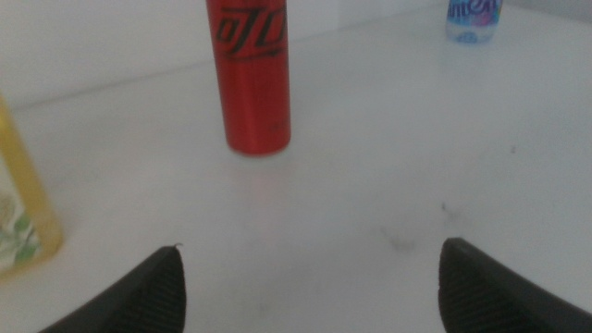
Lateral offset, tool tip to the tea bottle in cm?
16.7 to the left
how do i move the hand so it points straight at the red can, left/right and up/down
[cm]
3.5 to the left, 2.6 up
How far should the end effector advance along its axis to be level with the tea bottle in cm?
12.0
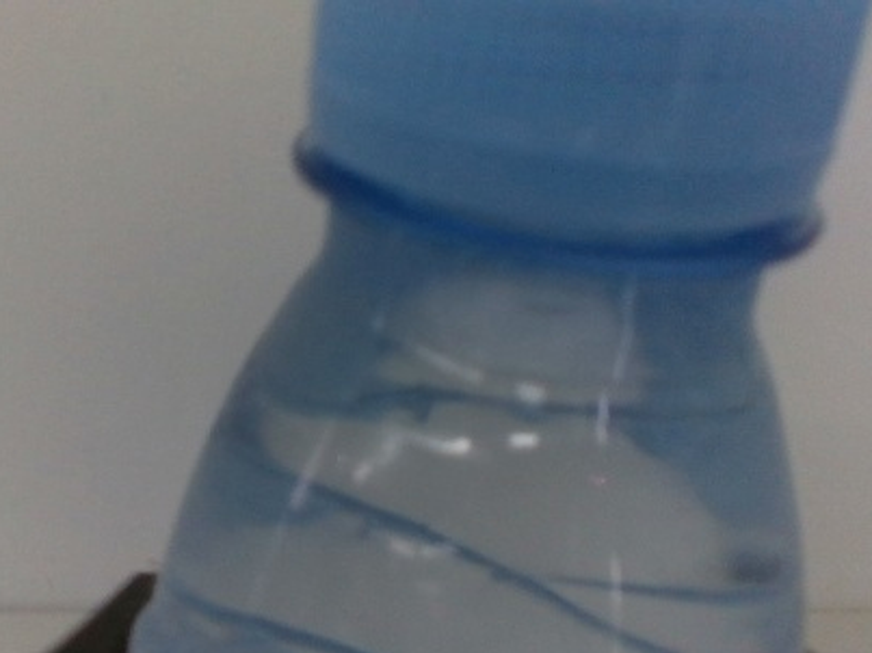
Lateral offset, tool tip to the bottle located at (490, 539) in cm?
2.5 to the right
How far should the end effector advance along its axis to be level with the bottle located at (490, 539) in cm?
11.4
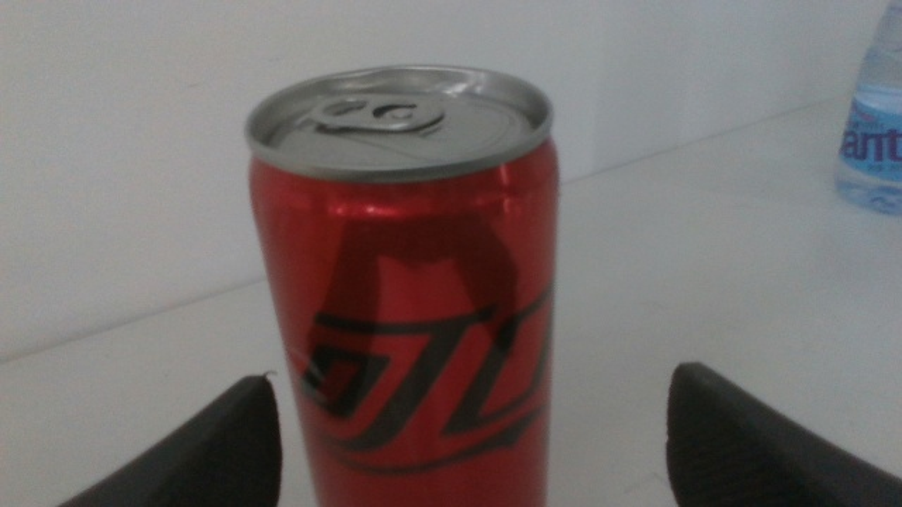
Lateral offset, tool tip to the can located at (409, 282) in cm?
1.4 to the left
How far should the end effector advance along its axis to be level with the can located at (409, 282) in cm?
3.2
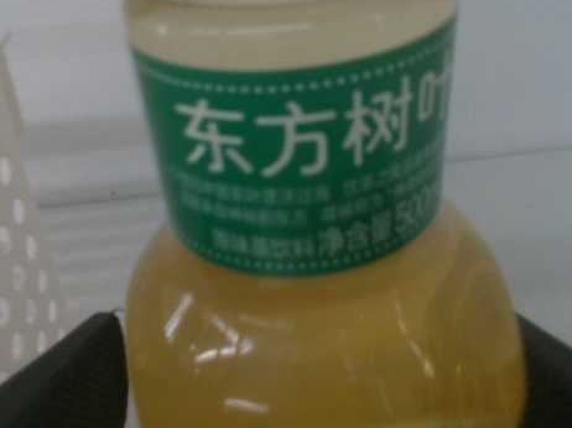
Lateral offset, tool tip to the tea bottle located at (313, 230) in cm?
1.7 to the right
How far should the end effector advance along its axis to be level with the tea bottle located at (313, 230) in cm?
19.7
